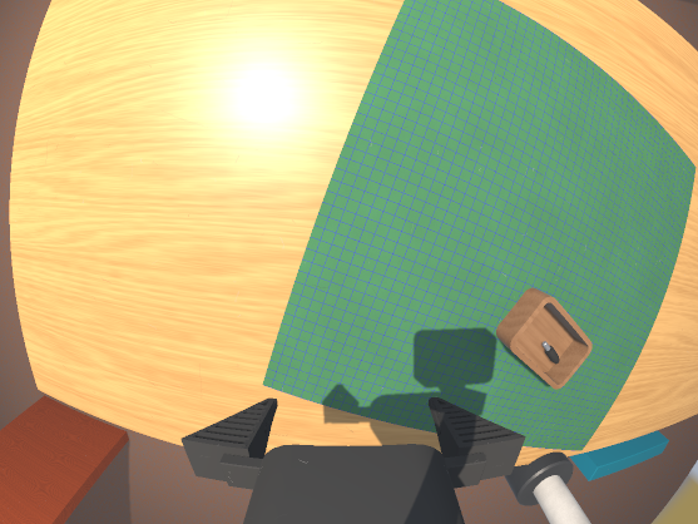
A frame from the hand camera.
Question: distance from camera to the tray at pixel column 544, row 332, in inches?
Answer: 10.6 inches or so.

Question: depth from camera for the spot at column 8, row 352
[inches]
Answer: Somewhere near 50.9 inches.

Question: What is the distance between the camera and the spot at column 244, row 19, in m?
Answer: The spot at column 244, row 19 sits about 0.222 meters away.

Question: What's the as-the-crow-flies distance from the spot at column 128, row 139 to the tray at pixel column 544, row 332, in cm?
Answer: That's roughly 44.4 centimeters.

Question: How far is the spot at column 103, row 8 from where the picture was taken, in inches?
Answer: That's 8.1 inches.

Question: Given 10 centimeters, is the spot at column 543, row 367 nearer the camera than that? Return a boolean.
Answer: false

